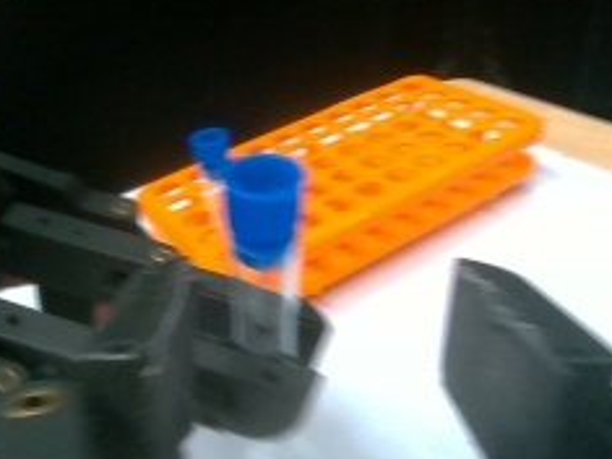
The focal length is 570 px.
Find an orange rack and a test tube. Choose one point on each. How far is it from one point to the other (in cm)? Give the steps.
Orange rack: pixel (410, 152), depth ≈ 34.9 cm
Test tube: pixel (264, 176), depth ≈ 11.8 cm
Difference in the image plane ≈ 10.6 cm
Depth difference = 34.9 − 11.8 = 23.1 cm
Total distance = √(difference in the image plane² + depth difference²) = √(10.6² + 23.1²) = 25.4 cm
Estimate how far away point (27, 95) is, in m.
0.830
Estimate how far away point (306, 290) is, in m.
0.312
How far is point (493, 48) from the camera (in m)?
1.399
